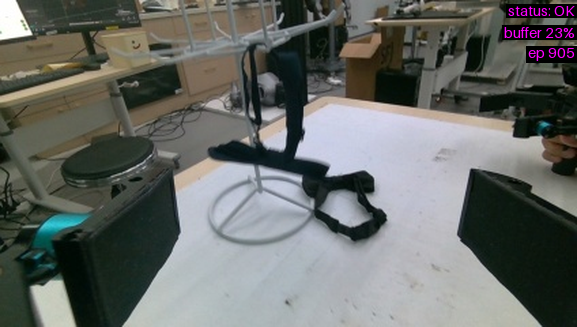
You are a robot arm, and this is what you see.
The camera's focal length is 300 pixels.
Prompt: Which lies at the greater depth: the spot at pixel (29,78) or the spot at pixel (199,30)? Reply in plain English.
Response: The spot at pixel (199,30) is the more distant one.

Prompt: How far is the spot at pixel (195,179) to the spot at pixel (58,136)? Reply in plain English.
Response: About 1.56 m.

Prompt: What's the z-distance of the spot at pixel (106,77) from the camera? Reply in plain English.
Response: Close to 1.28 m.

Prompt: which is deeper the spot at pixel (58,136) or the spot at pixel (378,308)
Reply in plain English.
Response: The spot at pixel (58,136), by depth.

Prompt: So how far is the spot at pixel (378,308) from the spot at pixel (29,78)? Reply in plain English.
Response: Roughly 1.59 m.

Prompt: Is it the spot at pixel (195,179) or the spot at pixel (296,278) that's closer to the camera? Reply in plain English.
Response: Pretty sure it's the spot at pixel (296,278).

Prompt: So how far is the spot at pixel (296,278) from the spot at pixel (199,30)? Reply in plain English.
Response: Best guess: 2.84 m.

